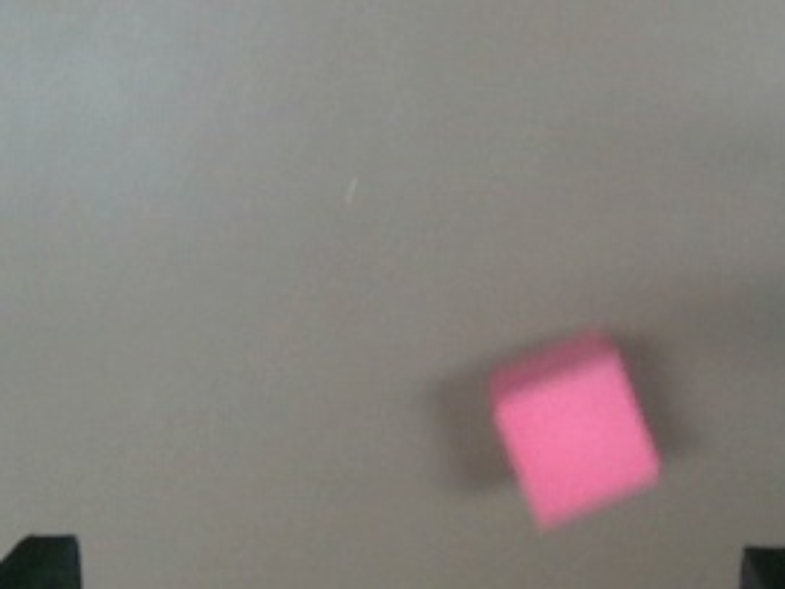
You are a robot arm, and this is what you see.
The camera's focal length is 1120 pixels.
### Looking at the red cube @ (572,428), how wide is it?
6.3 centimetres

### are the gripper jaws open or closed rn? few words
Open, spread apart

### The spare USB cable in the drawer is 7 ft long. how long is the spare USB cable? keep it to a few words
7 ft

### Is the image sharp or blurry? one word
Blurry

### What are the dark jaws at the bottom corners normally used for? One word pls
Gripping

### The red cube @ (572,428) — depth?
50.0 centimetres

